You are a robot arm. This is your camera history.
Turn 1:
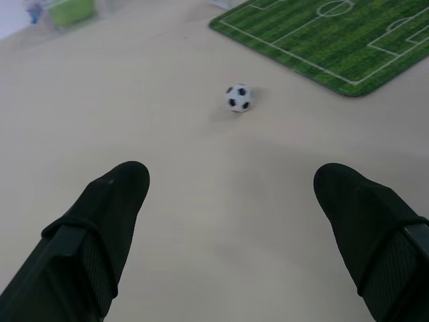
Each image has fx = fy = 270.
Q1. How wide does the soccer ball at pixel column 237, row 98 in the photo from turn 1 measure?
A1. 2.1 cm.

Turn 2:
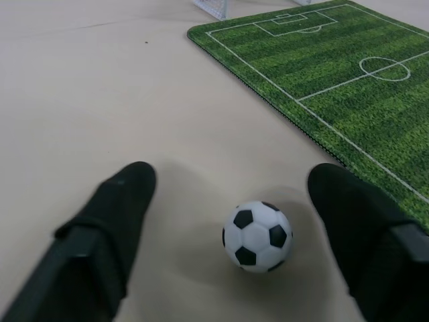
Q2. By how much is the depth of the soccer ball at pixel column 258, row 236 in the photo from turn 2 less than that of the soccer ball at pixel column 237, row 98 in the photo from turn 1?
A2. 14.2 cm.

